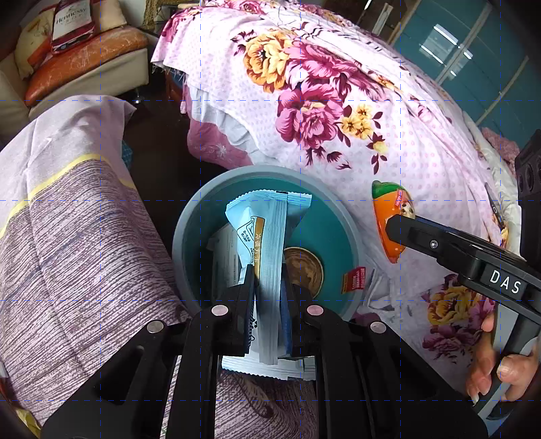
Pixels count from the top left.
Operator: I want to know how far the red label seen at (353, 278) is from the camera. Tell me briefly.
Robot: It's 24.3 centimeters away.
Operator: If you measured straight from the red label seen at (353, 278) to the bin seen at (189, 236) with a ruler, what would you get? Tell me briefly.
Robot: Close to 20.7 centimeters.
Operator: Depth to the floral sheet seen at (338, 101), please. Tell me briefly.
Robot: It's 23.7 centimeters away.
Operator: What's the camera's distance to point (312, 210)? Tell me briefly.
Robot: Depth: 30.6 centimeters.
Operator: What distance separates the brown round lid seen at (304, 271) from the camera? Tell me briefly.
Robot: Close to 34.7 centimeters.
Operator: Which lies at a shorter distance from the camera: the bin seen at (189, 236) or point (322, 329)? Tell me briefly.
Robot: Going with point (322, 329).
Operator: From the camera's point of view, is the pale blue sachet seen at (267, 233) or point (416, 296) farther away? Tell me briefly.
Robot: Point (416, 296) is deeper.
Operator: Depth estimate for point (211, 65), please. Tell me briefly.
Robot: Looks like 32.5 centimeters.
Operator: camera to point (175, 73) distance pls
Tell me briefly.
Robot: That's 43.9 centimeters.
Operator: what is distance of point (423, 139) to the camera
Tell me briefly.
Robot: The depth is 20.8 centimeters.
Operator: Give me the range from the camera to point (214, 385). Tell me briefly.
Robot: Roughly 4.6 centimeters.
